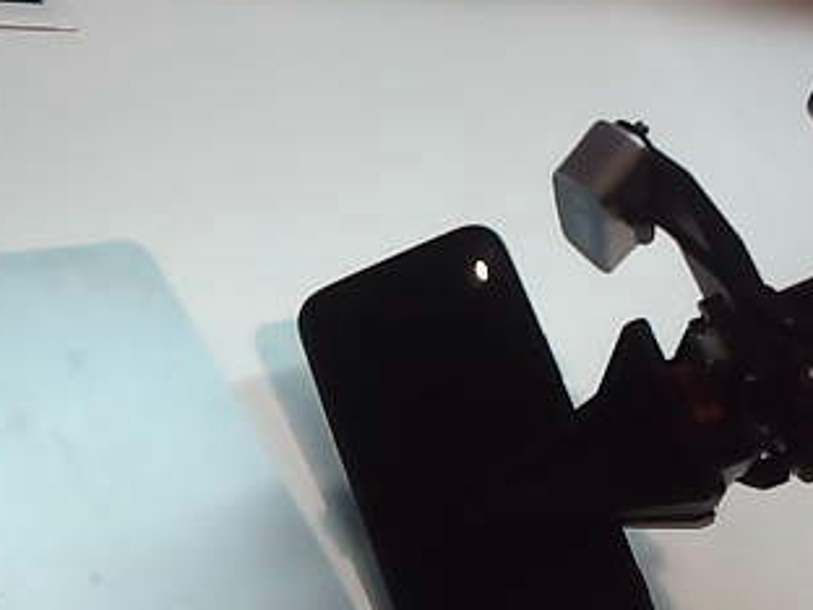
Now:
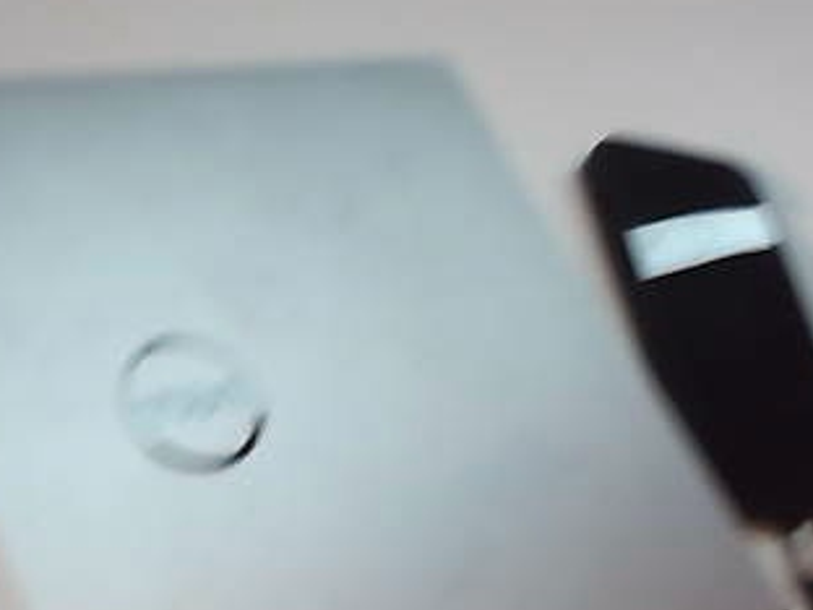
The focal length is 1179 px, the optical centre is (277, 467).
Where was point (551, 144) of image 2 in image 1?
[258, 318]
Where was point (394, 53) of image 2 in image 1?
[87, 234]
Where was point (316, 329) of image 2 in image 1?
out of view
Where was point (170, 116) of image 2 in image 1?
out of view
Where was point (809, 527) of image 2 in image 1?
out of view
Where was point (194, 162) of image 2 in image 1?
out of view
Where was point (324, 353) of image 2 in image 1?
out of view
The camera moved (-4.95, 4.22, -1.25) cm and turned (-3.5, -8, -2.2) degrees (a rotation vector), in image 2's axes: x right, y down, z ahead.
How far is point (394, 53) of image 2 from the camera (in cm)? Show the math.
Match in image 1: (87, 234)
Lens distortion: small
Corrected for the turn = (87, 234) rotated by (3.5, 8, 2.2) degrees = (262, 157)
Parallax in x = 262 - 394 = -132 px
Pixels from centre = 262 - 277 = -15 px
Depth = (focal length * move right - pixels from centre * move ahead) / parallax = (1179 * (-4.95) - (-15) * (-1.25)) / (-132) = (-5836.05 - 18.75) / (-132) = -5854.8 / (-132) = 44.4 cm
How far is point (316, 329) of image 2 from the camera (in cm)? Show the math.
Match in image 1: out of view, so can't triangulate
Estimated depth ≈ 34.3 cm
